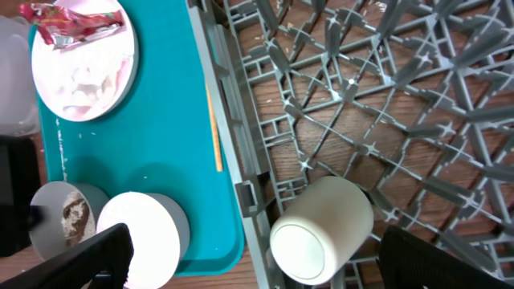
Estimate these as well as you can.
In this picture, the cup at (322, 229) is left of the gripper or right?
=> right
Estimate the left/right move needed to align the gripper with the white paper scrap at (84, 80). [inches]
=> left by 10 in
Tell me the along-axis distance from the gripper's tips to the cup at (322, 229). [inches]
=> around 3 in
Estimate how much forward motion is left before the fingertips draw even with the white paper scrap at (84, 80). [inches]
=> around 12 in
